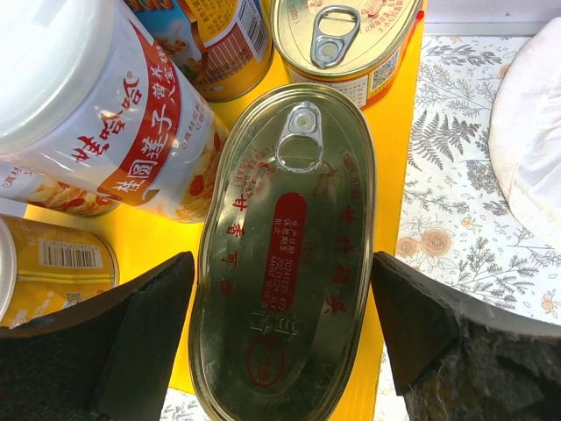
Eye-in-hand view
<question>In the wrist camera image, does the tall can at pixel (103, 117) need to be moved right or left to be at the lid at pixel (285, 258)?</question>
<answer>right</answer>
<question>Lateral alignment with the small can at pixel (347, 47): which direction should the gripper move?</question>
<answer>right</answer>
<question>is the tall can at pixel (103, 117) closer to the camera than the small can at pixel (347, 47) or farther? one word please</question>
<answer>closer</answer>
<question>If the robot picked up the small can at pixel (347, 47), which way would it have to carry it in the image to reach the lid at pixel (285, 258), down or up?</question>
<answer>down</answer>
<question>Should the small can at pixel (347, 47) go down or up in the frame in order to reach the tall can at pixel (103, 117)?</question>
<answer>down</answer>
